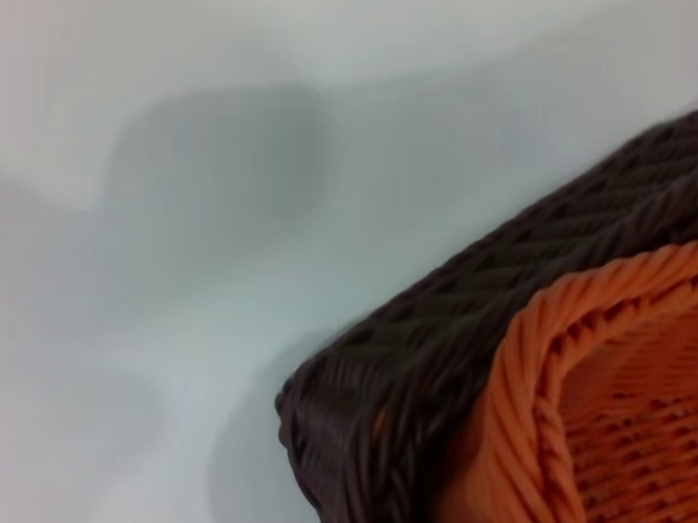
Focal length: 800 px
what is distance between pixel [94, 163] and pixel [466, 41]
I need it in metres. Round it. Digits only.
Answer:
0.14
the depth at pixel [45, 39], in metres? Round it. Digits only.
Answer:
0.23
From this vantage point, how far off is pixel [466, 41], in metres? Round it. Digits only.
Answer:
0.30
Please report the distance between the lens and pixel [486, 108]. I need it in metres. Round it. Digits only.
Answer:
0.30
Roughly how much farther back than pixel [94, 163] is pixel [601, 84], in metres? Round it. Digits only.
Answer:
0.09
